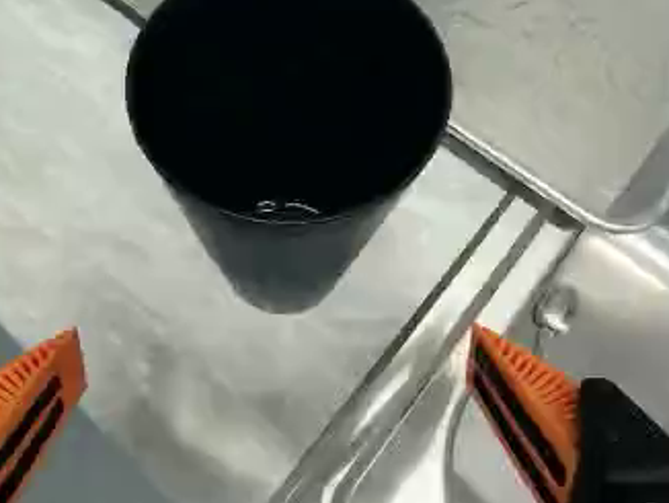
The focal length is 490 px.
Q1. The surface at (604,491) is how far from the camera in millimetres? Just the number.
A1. 121

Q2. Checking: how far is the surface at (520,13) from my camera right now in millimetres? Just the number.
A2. 358

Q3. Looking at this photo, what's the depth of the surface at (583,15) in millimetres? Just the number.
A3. 363

